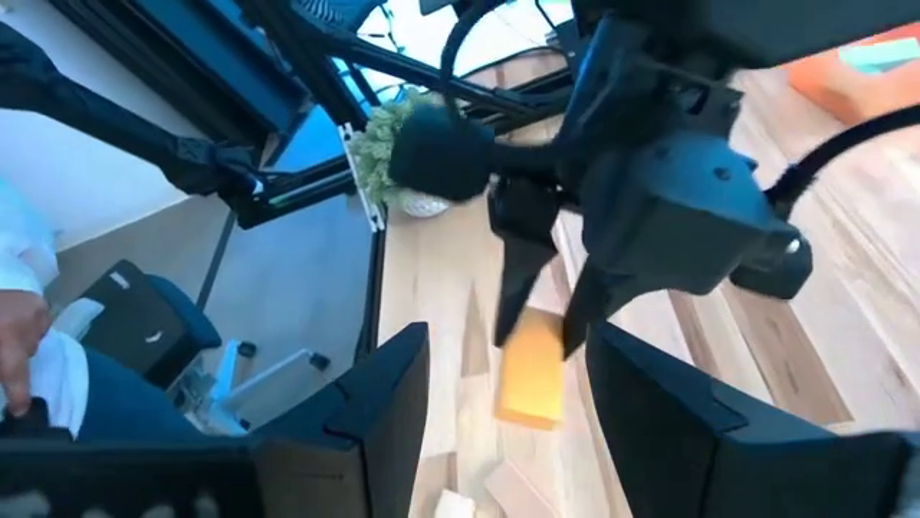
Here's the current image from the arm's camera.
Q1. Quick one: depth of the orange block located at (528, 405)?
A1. approx. 0.21m

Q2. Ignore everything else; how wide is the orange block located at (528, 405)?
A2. approx. 0.03m

